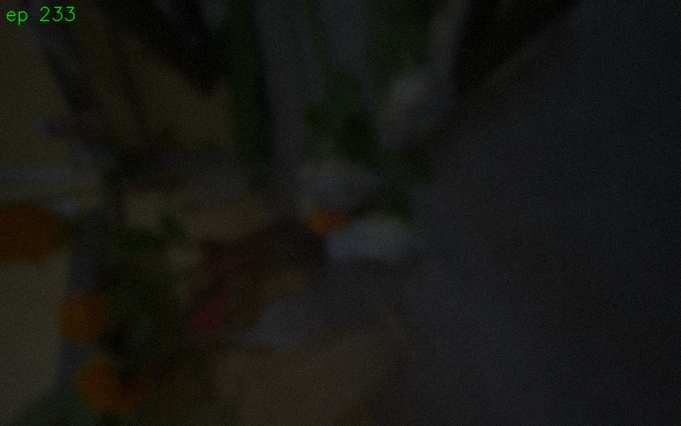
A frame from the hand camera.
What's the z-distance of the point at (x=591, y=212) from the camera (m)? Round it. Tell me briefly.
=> It's roughly 0.16 m from the lens.
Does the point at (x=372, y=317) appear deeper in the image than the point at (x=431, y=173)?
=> Yep.
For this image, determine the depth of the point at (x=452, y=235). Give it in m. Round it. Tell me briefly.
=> That's 0.25 m.
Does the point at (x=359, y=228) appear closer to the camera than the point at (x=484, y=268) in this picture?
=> Nope.
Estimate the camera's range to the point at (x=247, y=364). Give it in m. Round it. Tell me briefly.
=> Depth: 0.24 m.
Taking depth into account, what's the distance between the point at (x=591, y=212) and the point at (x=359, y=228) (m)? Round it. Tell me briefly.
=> That's roughly 0.19 m.
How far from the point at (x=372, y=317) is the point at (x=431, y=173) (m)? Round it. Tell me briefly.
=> Roughly 0.26 m.
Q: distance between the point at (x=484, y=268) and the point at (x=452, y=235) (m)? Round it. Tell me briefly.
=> Close to 0.04 m.
